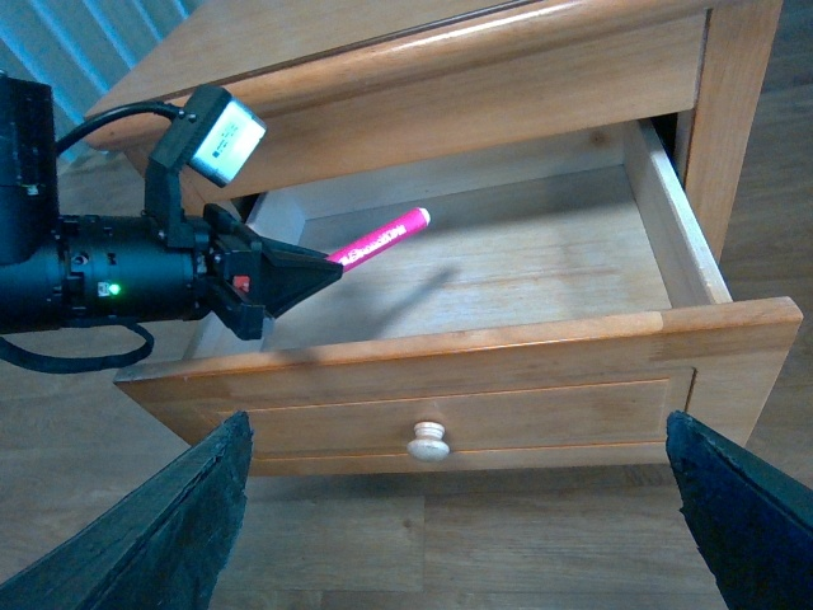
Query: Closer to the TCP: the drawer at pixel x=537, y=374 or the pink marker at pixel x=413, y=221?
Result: The drawer.
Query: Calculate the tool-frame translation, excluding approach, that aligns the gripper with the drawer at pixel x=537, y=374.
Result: Right: 58 mm and down: 88 mm.
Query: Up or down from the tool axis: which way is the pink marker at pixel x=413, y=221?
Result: Down.
